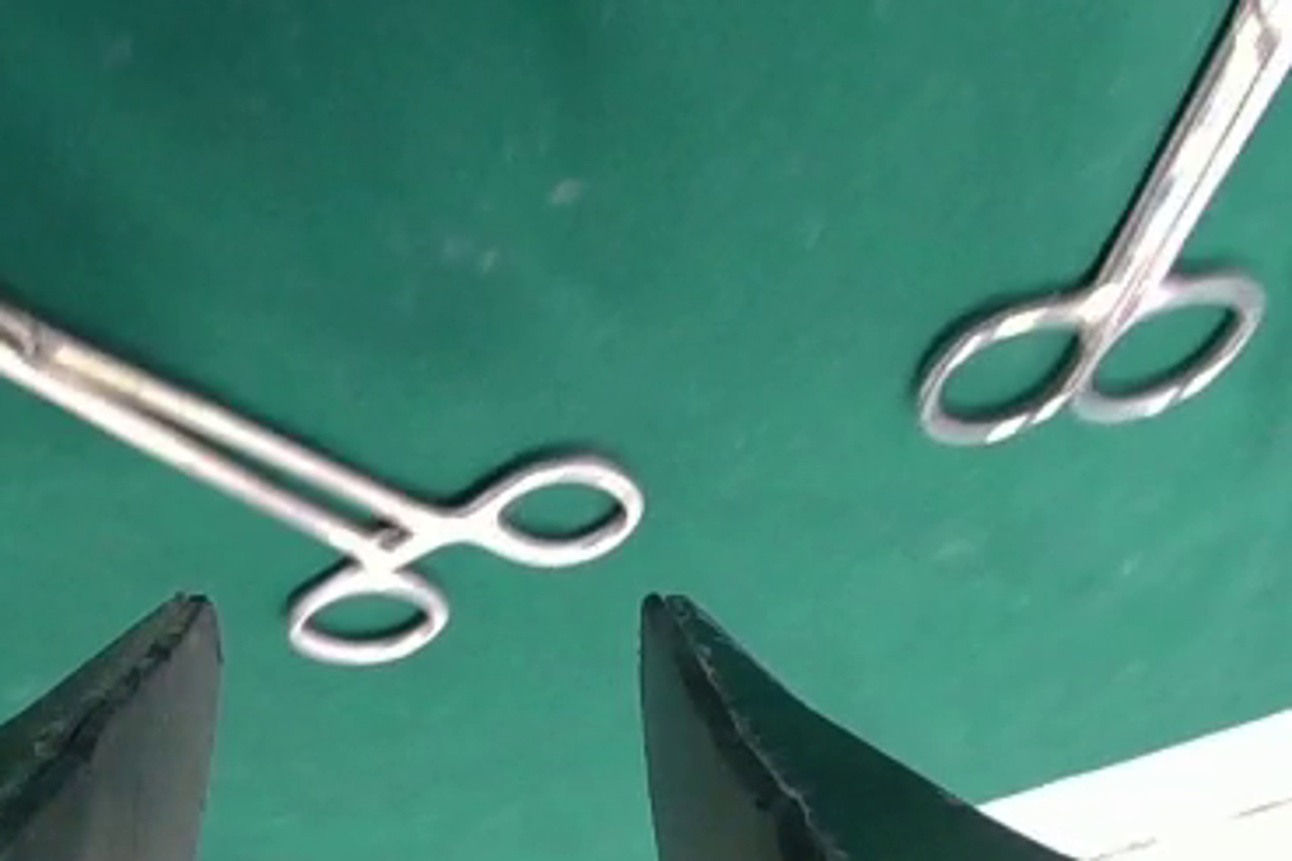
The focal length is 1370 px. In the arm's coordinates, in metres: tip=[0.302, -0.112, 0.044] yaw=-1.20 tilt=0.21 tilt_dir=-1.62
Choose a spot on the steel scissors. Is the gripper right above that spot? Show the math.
Steel scissors: pixel (152, 414)
Where the gripper would land: (388, 389)
Error right in the image ≈ -0.029 m
Error up in the image ≈ 0.003 m
Image right, in the arm's axes = (cos(yaw), sin(yaw)) = (cos(-1.20), sin(-1.20)) = (0.362, -0.932)
Image up, in the arm's axes = (-sin(yaw), cos(yaw)) = (0.932, 0.362)
Move = error right × image right + error up × image up = -0.029 × (0.362, -0.932) + 0.003 × (0.932, 0.362) = (-0.008, 0.028) m
Goal = tip + move = (0.302, -0.112) + (-0.008, 0.028) = (0.294, -0.084) m
Distance to move = √((-0.008)² + 0.028²) = 0.029 m
Lined up (within 0.02 m)? 0.029 ≥ 0.02, so no
